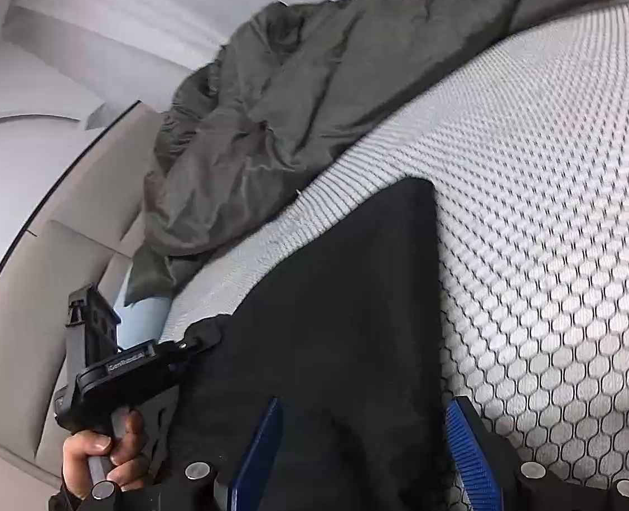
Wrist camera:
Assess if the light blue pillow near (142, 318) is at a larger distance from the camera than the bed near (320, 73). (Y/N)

Y

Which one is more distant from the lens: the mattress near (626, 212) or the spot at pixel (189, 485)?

mattress near (626, 212)

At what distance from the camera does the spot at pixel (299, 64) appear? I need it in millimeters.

532

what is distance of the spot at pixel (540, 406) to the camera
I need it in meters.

0.099

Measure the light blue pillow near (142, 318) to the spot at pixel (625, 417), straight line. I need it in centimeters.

100.1

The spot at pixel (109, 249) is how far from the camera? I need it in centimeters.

136.6

